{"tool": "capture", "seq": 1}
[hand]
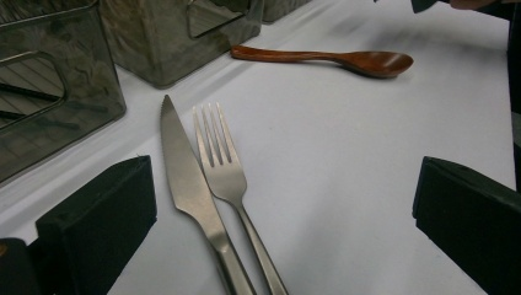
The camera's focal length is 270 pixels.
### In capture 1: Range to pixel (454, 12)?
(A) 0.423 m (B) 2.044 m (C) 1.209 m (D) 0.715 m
(A) 0.423 m

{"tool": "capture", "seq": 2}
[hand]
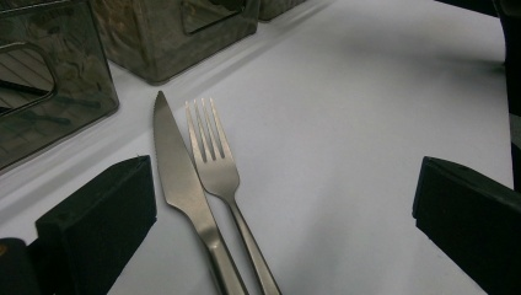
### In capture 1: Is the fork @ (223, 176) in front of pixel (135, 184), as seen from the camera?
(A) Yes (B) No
(B) No

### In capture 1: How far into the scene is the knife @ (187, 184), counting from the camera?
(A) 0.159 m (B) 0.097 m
(A) 0.159 m

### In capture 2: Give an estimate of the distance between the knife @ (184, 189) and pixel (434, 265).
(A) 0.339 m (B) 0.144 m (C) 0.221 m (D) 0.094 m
(B) 0.144 m

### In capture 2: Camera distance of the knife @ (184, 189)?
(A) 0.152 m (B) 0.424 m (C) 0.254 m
(A) 0.152 m

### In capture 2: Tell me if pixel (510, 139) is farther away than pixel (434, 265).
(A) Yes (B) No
(A) Yes

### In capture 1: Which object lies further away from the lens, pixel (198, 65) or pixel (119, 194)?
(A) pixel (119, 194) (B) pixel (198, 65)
(B) pixel (198, 65)

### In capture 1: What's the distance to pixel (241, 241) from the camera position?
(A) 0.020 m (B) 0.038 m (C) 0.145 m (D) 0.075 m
(C) 0.145 m

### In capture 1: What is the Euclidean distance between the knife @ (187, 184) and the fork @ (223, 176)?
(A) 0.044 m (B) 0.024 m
(B) 0.024 m

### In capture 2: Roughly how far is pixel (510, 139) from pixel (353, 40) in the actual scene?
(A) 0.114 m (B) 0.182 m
(B) 0.182 m

